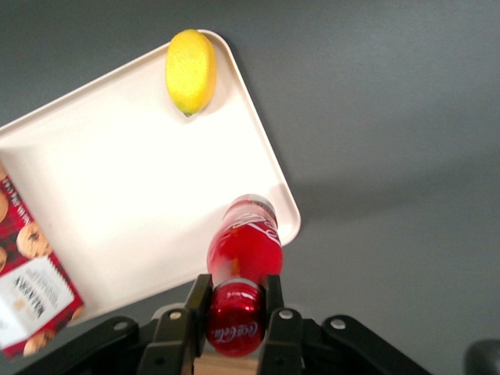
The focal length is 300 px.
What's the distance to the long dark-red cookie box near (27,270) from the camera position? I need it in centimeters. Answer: Roughly 34.4 cm
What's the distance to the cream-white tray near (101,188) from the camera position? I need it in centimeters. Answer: Roughly 36.5 cm
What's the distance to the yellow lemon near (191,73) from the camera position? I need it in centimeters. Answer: Roughly 29.3 cm
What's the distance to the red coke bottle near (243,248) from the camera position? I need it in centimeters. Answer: Roughly 18.9 cm
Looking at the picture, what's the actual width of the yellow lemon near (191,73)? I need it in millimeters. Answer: Roughly 51 mm
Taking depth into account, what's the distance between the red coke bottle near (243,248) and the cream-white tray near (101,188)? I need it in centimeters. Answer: Roughly 25.3 cm
